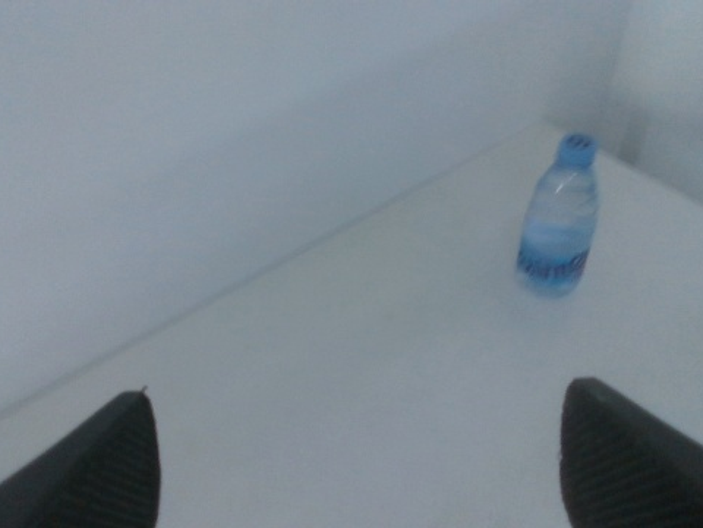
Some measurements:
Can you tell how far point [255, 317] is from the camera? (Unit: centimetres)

67 centimetres

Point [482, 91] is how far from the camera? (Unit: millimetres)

783 millimetres

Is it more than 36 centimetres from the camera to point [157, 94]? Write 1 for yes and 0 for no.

1

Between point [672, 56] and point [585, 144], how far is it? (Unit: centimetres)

42 centimetres

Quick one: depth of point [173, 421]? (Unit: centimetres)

59 centimetres

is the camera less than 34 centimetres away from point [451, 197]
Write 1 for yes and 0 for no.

0

